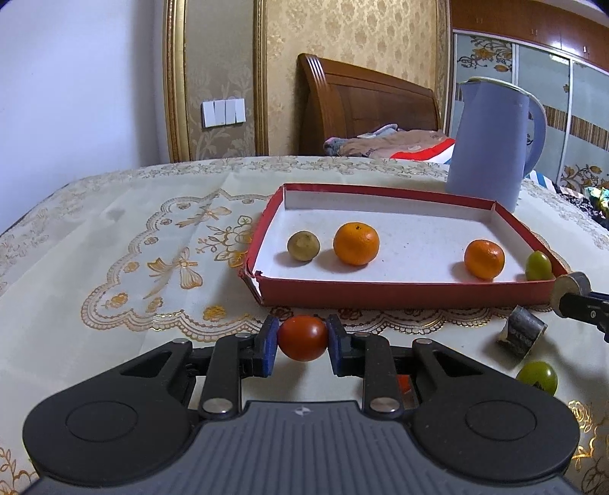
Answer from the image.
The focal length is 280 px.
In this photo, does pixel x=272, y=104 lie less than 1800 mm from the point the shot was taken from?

Yep.

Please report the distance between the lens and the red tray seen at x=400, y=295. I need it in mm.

200

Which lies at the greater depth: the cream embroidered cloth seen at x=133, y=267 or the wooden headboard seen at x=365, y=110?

wooden headboard

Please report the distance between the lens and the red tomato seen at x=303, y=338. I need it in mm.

129

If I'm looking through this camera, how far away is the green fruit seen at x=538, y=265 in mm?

224

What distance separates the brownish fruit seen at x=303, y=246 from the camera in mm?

257

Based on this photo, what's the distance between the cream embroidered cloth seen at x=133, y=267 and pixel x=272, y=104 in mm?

1010

